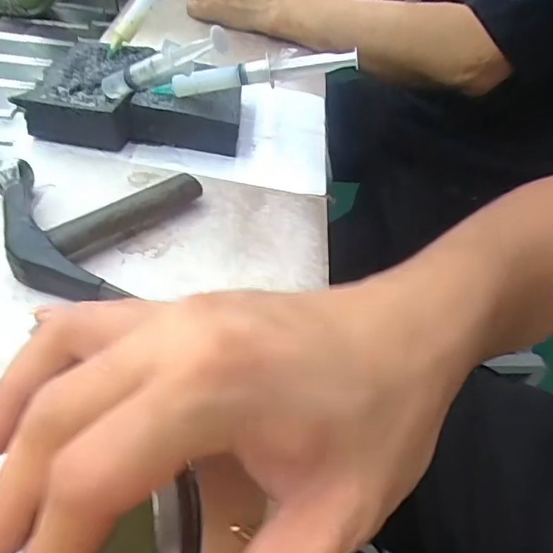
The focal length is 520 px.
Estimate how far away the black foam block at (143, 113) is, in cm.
44.0
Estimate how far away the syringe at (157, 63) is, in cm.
37.0
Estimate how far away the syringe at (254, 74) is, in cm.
39.8
